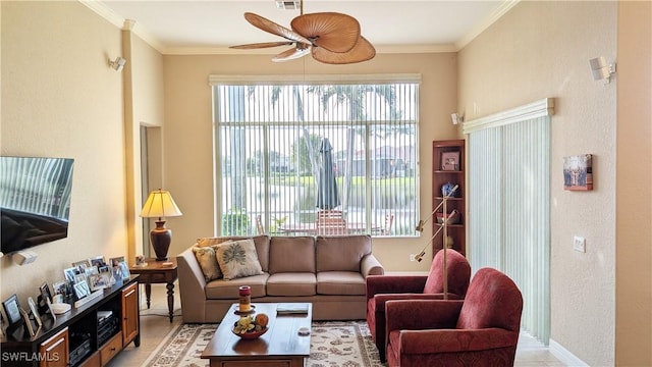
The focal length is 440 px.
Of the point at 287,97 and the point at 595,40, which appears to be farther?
the point at 287,97

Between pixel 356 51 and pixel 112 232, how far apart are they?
10.5 ft

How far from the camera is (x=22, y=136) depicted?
3178 mm

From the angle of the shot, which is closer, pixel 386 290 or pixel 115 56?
pixel 386 290

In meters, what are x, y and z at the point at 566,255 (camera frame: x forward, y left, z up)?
(3.53, -1.95, -0.58)

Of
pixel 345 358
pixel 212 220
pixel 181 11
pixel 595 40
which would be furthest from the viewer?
pixel 212 220

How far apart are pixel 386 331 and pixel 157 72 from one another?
15.2ft

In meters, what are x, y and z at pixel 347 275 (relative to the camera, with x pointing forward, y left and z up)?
(4.77, -0.24, -1.01)

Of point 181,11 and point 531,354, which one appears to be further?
point 181,11

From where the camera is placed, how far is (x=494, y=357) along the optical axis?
8.53 feet

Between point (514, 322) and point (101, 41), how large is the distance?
14.7 ft

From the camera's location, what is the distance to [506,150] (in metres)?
4.54

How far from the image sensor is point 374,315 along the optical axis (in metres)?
3.59

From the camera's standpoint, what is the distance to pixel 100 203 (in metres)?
4.32

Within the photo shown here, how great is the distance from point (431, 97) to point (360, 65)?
3.68ft

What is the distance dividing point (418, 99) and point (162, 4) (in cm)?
356

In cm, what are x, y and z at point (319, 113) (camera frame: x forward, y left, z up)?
(628, 10, 100)

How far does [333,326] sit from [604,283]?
244cm

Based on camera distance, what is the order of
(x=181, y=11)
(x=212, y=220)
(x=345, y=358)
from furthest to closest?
(x=212, y=220)
(x=181, y=11)
(x=345, y=358)

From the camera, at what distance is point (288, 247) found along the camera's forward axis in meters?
5.09

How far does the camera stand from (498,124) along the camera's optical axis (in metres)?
4.68

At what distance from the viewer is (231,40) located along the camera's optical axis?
5809mm

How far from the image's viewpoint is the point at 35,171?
316 centimetres
